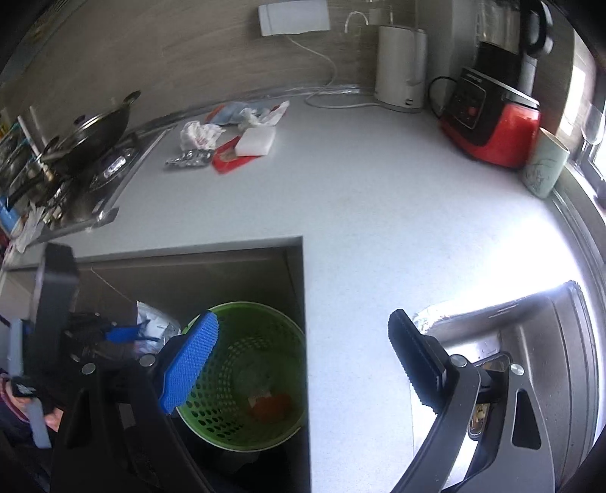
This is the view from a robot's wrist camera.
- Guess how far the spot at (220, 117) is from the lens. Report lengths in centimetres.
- roughly 50.9 centimetres
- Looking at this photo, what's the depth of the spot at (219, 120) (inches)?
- roughly 20.1 inches
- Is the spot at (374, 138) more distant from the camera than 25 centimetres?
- yes
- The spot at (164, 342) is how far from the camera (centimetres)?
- roughly 18.2 centimetres
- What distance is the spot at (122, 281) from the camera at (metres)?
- roughly 0.383 metres
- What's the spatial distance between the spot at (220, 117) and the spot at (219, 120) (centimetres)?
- roughly 0.9 centimetres
